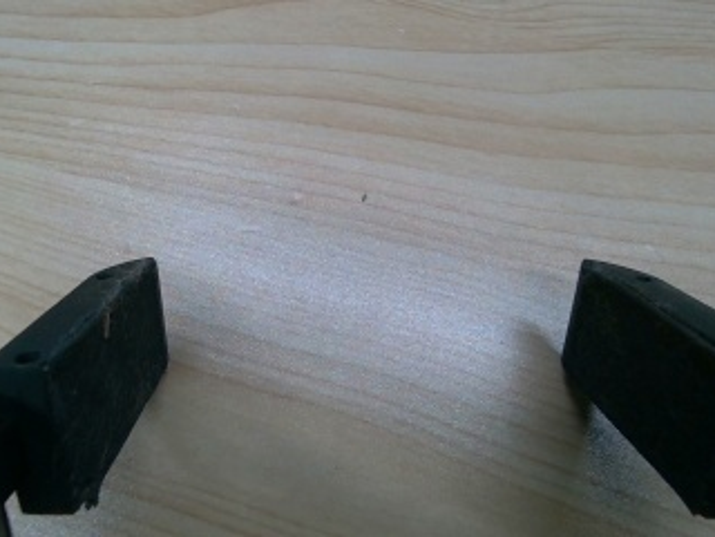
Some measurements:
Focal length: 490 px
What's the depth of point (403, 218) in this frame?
Estimated at 11.6 centimetres.
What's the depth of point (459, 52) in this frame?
Estimated at 14.3 centimetres.
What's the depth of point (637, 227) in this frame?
Estimated at 11.9 centimetres.
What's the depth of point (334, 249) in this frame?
Estimated at 11.1 centimetres.
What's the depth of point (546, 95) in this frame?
Estimated at 13.7 centimetres.
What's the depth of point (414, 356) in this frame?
Estimated at 10.1 centimetres.
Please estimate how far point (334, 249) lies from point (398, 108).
Estimated: 4.7 centimetres.
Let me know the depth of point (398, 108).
13.2 centimetres from the camera.
